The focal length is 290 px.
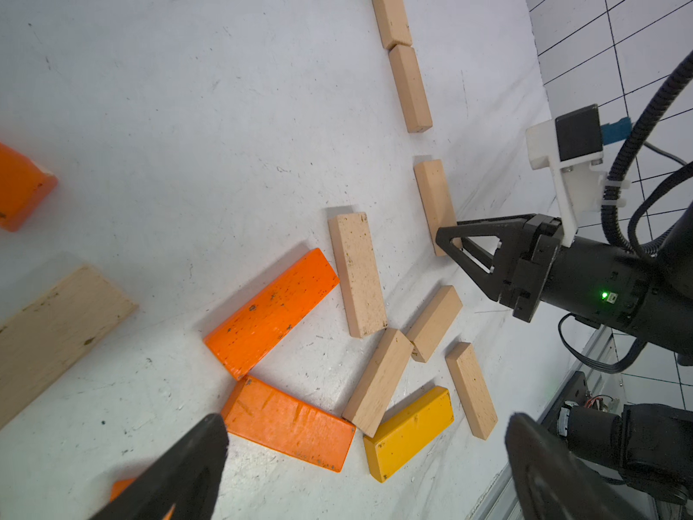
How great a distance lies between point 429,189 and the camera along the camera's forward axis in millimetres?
284

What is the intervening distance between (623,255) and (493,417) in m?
0.19

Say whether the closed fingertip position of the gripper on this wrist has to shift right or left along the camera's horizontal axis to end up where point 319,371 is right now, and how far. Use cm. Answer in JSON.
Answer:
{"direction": "left", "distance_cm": 2.2}

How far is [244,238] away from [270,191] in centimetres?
3.7

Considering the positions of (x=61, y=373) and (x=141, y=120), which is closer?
(x=61, y=373)

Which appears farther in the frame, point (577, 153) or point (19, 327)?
point (577, 153)

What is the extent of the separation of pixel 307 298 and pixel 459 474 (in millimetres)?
239

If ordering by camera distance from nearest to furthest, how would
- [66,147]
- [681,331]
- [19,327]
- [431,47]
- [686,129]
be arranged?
[19,327] < [66,147] < [681,331] < [431,47] < [686,129]

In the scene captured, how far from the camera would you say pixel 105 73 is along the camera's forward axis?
0.526ft

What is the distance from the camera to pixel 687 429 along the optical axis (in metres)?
0.30

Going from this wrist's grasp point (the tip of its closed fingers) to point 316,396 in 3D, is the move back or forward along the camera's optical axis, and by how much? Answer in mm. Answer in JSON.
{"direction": "forward", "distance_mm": 114}

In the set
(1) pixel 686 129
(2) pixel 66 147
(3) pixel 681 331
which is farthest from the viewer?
(1) pixel 686 129

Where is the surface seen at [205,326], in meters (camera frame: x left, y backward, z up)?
(0.082, -0.175, -0.037)

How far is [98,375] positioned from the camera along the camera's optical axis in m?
0.15

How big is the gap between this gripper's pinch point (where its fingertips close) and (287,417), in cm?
10.4

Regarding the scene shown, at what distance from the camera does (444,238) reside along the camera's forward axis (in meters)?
0.28

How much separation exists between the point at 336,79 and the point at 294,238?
0.448 ft

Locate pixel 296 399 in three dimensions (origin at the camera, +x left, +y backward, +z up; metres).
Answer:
(0.031, -0.187, -0.083)

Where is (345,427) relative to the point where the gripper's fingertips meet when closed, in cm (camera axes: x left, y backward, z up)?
(0.4, -10.8, -5.8)

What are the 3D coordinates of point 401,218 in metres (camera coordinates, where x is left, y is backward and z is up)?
(-0.053, -0.274, 0.037)

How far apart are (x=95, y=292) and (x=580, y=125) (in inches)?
11.80

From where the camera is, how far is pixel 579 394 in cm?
44.1

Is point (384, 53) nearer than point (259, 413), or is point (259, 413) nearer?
point (259, 413)

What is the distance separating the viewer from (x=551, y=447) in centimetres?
7.3

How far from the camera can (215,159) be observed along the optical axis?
0.19 m

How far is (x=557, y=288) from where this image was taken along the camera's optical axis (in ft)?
0.72

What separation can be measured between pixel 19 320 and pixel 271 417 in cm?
12.2
